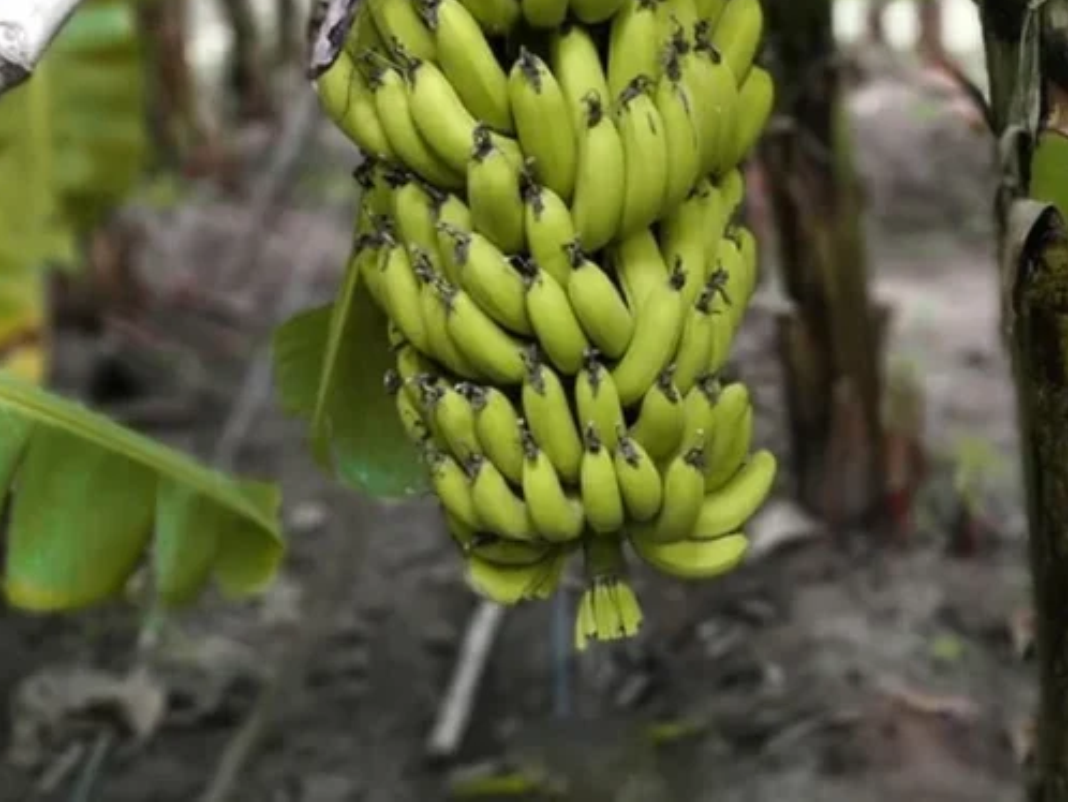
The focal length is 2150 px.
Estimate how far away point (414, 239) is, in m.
1.572
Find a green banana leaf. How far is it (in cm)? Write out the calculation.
Location: (348, 393)
Edge pixels: (320, 307), (382, 496)
Span in pixels = sqrt((382 - 320)^2 + (496 - 307)^2) = 199 px
Physical span ≈ 18.4 cm
Depth = focal length * physical span / span in pixels = 2150 * 18.4 / 199 = 198.8 cm
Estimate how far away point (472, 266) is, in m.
1.534
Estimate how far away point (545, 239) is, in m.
1.537
